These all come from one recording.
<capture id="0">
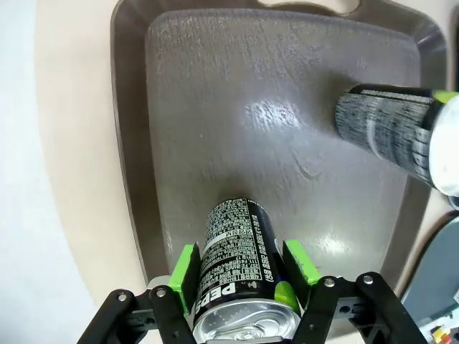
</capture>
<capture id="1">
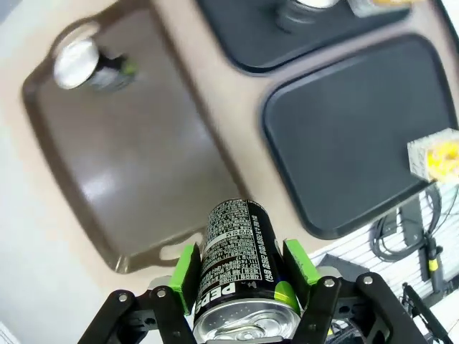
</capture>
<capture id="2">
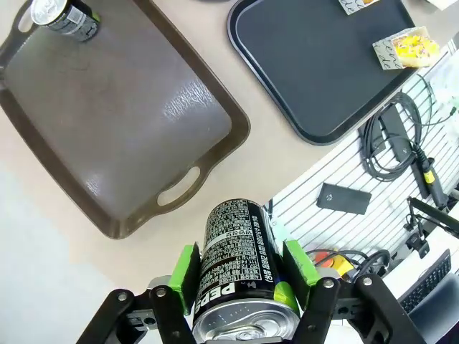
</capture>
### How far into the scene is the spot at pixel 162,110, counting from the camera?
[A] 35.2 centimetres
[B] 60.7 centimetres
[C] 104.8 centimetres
[A] 35.2 centimetres

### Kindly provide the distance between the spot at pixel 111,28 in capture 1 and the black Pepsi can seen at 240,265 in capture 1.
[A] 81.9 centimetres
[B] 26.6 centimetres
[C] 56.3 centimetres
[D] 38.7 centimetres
[D] 38.7 centimetres

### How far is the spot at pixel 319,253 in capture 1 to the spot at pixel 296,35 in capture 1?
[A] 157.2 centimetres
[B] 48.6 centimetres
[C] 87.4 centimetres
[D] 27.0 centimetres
[B] 48.6 centimetres

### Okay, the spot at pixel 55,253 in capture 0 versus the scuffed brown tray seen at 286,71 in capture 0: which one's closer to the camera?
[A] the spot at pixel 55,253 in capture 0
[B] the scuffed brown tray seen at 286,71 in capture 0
[B] the scuffed brown tray seen at 286,71 in capture 0

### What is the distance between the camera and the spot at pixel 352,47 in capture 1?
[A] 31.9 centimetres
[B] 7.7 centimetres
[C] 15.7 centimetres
[A] 31.9 centimetres

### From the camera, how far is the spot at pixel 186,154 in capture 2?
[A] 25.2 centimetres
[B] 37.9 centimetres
[B] 37.9 centimetres

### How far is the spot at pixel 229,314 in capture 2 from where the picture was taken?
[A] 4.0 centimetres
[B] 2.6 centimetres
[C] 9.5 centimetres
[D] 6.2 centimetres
[C] 9.5 centimetres

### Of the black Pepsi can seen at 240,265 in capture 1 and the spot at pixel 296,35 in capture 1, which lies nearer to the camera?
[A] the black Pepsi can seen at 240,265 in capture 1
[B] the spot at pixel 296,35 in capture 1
[A] the black Pepsi can seen at 240,265 in capture 1

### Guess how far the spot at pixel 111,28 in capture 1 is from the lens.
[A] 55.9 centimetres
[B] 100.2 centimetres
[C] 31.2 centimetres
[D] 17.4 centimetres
[C] 31.2 centimetres

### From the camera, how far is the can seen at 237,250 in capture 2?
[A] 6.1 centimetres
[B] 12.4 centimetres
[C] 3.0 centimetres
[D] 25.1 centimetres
[B] 12.4 centimetres

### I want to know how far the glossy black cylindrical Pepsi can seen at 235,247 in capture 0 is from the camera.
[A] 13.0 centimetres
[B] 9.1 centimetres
[A] 13.0 centimetres

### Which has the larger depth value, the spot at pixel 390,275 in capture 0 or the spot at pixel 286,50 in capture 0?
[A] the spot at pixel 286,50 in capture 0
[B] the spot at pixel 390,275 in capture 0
[B] the spot at pixel 390,275 in capture 0

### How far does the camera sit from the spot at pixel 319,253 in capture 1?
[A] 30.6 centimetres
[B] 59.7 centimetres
[B] 59.7 centimetres

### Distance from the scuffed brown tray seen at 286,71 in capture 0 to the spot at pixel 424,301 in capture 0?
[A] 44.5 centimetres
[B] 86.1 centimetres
[A] 44.5 centimetres

